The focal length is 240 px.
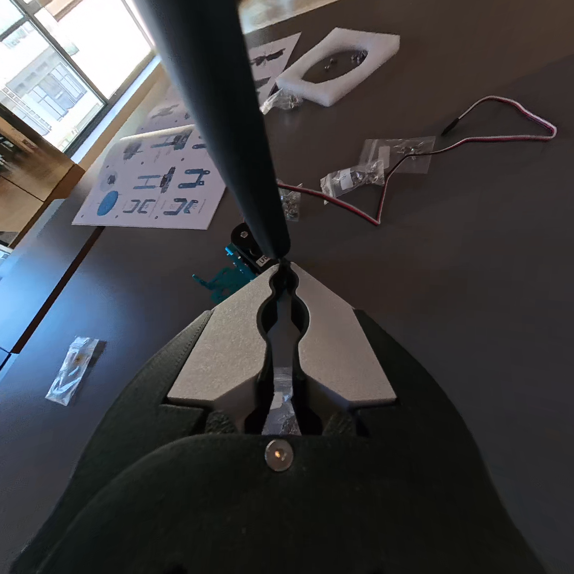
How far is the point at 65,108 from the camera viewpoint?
8.862 ft

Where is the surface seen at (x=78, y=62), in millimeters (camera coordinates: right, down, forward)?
(-2351, -2536, 2715)

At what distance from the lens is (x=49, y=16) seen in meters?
2.451

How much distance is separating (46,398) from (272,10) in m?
5.166

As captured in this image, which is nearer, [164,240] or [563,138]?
[563,138]

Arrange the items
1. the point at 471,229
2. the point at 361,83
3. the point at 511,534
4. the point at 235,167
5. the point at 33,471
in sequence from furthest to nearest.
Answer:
1. the point at 361,83
2. the point at 33,471
3. the point at 471,229
4. the point at 235,167
5. the point at 511,534

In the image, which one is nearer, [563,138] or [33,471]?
[563,138]

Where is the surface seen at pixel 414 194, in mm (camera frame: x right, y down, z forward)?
(108, -78, 204)

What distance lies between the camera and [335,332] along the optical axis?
3.36 inches

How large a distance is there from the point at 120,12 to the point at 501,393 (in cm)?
497.3

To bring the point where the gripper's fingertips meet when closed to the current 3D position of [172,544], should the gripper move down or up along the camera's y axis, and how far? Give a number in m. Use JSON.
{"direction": "down", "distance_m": 0.057}

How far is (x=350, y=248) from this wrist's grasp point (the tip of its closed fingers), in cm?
7.6

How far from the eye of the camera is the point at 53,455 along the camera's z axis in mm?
209

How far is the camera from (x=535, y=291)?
0.147 meters

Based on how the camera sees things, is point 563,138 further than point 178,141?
No

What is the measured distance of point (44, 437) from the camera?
221mm

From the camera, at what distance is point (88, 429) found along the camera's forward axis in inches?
8.25

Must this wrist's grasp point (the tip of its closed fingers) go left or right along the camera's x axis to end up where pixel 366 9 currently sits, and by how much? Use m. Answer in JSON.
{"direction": "right", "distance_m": 0.124}

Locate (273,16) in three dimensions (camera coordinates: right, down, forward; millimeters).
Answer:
(-193, -3742, 3337)

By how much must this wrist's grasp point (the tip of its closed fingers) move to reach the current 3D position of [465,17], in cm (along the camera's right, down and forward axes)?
(21.1, -30.2, 13.0)

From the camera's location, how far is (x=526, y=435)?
122 millimetres

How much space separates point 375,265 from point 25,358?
0.396m

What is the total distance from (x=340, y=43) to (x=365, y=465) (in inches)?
18.73

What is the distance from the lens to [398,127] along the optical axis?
244mm

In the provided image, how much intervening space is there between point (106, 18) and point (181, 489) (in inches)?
188.72

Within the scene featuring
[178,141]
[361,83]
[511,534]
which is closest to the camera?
[511,534]

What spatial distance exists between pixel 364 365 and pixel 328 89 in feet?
1.122
